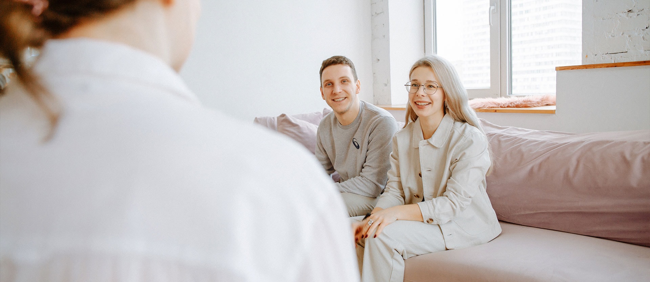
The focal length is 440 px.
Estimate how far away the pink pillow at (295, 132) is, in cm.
270.1
